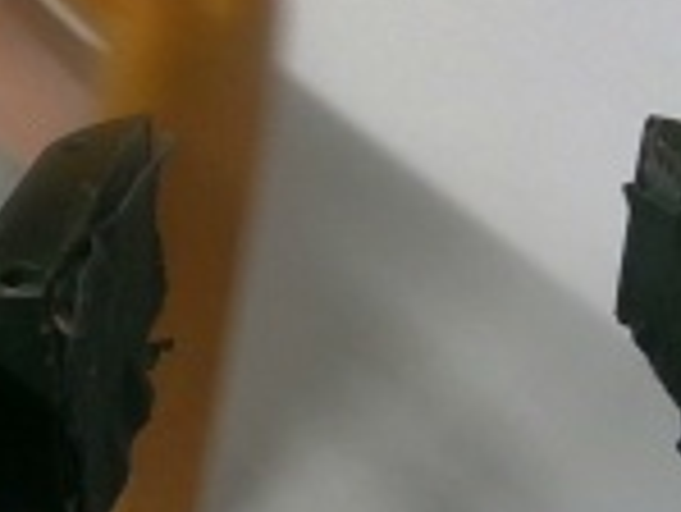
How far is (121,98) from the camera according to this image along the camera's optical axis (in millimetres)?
109

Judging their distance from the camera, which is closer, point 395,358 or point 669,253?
point 669,253

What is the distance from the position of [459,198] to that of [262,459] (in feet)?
0.242

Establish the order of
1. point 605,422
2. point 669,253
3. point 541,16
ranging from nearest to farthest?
point 669,253, point 605,422, point 541,16

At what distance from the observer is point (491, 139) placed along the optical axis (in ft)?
0.776

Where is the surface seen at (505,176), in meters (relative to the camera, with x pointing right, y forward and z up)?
(0.037, 0.229, 0.019)

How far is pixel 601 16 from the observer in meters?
0.254

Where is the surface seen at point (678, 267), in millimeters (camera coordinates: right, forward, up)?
(31, 93, -1)

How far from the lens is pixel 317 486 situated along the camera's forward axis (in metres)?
0.193

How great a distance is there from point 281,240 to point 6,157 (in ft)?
0.240

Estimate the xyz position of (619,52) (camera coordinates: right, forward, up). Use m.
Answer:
(0.069, 0.247, 0.051)

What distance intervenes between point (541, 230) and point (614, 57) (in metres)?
0.056

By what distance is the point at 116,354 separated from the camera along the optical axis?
0.279 feet

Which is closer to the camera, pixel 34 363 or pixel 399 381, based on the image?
pixel 34 363

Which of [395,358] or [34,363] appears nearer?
[34,363]

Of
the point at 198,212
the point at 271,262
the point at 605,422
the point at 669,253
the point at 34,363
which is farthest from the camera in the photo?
the point at 271,262

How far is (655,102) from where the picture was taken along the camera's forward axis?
0.771ft

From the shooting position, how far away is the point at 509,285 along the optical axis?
0.212m

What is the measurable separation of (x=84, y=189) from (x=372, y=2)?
0.200m

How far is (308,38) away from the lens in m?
0.265

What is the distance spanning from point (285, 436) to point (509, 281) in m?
0.057

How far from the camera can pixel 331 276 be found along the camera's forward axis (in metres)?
0.220
